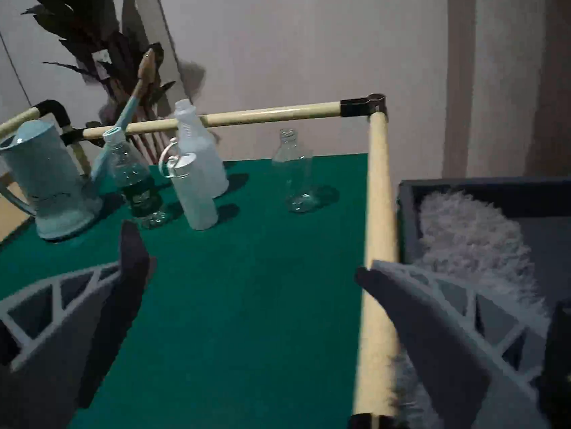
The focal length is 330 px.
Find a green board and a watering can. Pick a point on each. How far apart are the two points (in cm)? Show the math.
Green board: at (222, 401), depth ≈ 30.3 cm
Watering can: at (64, 204), depth ≈ 60.3 cm
Difference in the image plane ≈ 37.8 cm
Depth difference = 60.3 - 30.3 = 30.0 cm
Straight-line distance = √(difference in the image plane² + depth difference²) = √(37.8² + 30.0²) = 48.3 cm
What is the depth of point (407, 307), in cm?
8.5
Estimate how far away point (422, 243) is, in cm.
29.0
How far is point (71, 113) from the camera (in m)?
2.146
